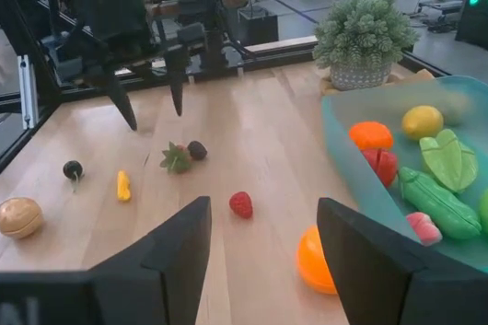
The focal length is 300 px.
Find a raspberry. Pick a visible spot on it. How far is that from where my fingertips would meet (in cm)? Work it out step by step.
Where the fingertips would meet: pixel (268, 213), depth ≈ 10.9 cm
Raspberry: pixel (240, 204), depth ≈ 31.2 cm
Forward = object depth − fingertip depth = 31.2 − 10.9 = 20.3 cm
Right of the fingertips ≈ -1.0 cm
Down from the fingertips ≈ 2.6 cm
Distance = √(forward² + right² + down²) = √(20.3² + (-1.0)² + 2.6²) = 20.5 cm
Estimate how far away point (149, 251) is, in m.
0.07
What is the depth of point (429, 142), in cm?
31.8
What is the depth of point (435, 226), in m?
0.25
